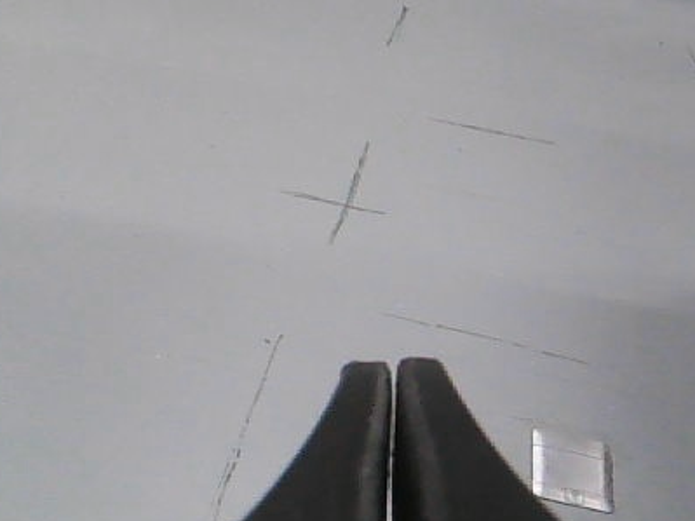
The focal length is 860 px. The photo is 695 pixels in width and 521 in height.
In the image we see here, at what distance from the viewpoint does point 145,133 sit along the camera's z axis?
6.090 feet

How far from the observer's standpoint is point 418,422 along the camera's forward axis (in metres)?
0.098

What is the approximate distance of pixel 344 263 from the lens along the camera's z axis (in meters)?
1.586

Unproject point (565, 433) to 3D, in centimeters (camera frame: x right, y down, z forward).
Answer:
(33.5, 26.6, 133.3)

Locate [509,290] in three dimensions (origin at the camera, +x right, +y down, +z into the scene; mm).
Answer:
(298, 55, 1577)

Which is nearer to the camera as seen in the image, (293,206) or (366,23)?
(293,206)

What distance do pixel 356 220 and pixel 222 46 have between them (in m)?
0.778

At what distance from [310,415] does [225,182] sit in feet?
2.025

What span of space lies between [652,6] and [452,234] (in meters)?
1.558

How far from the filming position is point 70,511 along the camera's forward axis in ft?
3.793

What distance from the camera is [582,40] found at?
2494 mm

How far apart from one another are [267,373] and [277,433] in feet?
0.379

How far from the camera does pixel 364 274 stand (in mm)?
1570

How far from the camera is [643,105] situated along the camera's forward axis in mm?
2210

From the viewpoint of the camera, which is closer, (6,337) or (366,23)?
(6,337)

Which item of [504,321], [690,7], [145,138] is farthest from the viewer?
[690,7]

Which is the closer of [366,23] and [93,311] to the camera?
[93,311]

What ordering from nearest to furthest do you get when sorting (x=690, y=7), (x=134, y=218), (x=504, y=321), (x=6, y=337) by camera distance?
(x=6, y=337)
(x=504, y=321)
(x=134, y=218)
(x=690, y=7)

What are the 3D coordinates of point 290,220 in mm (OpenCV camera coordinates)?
(-112, -78, 1674)

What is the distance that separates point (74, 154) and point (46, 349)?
0.543m

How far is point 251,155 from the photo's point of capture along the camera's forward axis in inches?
72.03

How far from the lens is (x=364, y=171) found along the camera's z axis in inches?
71.97

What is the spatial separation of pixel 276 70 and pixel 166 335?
0.954 meters
